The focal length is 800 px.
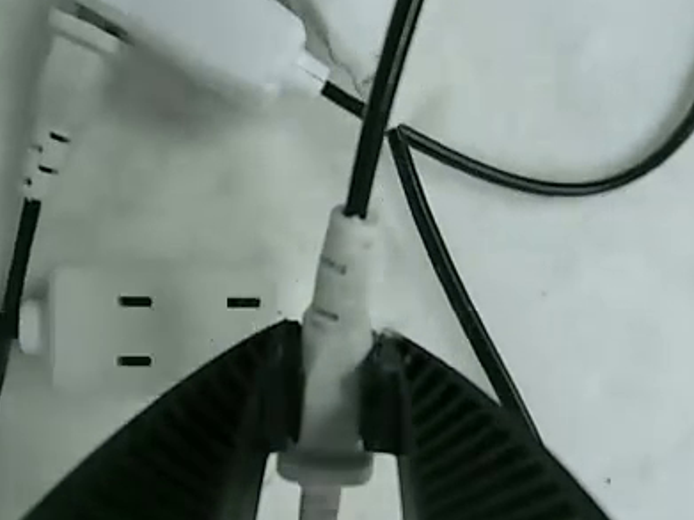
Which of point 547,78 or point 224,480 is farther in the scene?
point 547,78

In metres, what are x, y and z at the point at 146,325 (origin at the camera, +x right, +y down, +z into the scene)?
(-0.045, 0.015, 0.181)

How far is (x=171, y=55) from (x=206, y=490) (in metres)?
0.093

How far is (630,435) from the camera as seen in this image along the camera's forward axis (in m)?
0.181

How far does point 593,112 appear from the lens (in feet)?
0.608

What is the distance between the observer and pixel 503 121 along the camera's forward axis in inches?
7.28

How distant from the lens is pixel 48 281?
18.1 centimetres

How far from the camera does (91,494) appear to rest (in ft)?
0.312

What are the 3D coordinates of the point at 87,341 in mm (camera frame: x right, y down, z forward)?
(-57, 18, 180)

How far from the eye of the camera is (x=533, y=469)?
3.95 inches

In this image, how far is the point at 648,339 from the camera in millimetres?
182

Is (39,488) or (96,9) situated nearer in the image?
(96,9)

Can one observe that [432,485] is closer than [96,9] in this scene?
Yes

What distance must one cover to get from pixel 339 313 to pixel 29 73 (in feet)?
0.346

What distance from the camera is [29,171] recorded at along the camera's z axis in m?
0.173

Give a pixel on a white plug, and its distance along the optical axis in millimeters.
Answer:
[341,274], 122 millimeters

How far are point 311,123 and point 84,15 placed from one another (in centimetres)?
5.3

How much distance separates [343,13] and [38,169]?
7.3 cm

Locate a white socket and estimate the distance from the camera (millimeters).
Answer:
(134, 327), 181 millimeters
